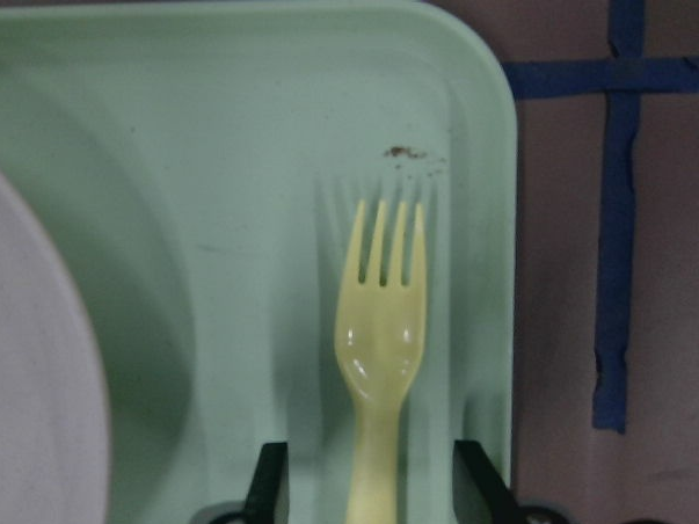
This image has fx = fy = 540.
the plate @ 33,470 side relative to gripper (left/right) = left
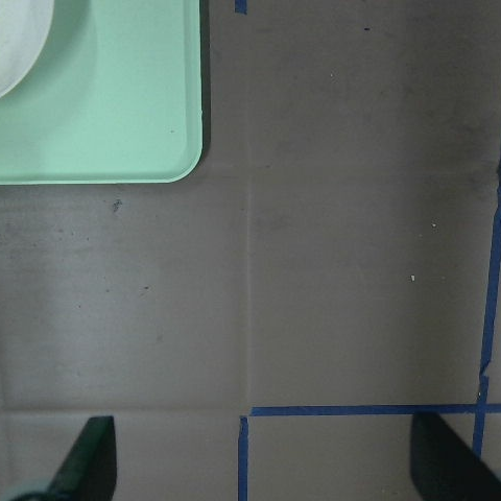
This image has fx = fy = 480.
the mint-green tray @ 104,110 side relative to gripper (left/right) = left
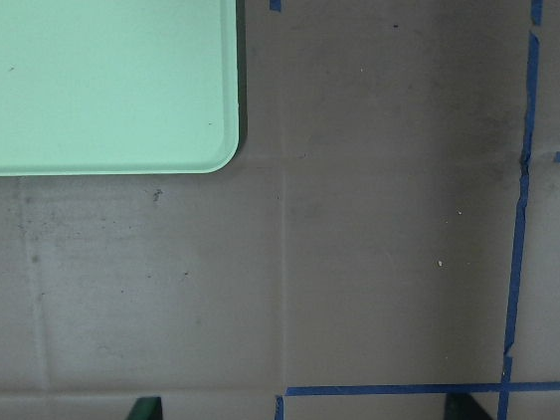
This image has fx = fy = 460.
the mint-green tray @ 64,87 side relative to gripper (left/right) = left
